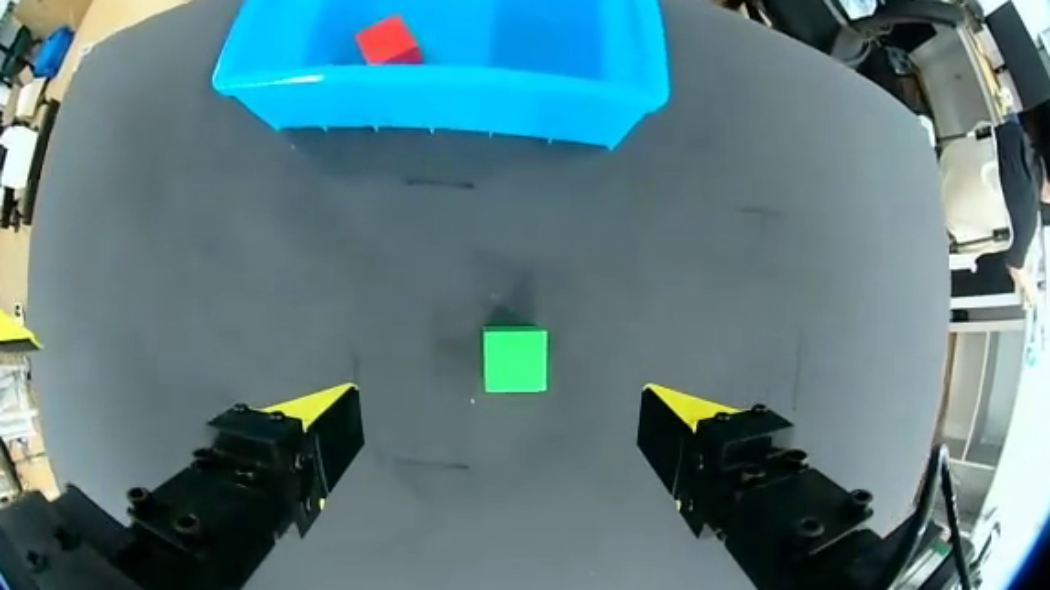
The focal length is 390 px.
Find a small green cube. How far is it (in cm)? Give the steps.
Position in the image: (512, 350)
Endpoints: (484, 360), (546, 360)
Size in the image = 546 − 484 = 62 px
Actual size ≈ 2.8 cm
Distance = focal length × actual size / size in the image = 390 × 2.8 / 62 = 17.6 cm
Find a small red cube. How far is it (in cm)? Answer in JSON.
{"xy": [385, 43], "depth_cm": 18.2}
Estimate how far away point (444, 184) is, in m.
0.208
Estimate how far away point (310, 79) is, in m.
0.139
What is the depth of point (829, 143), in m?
0.235
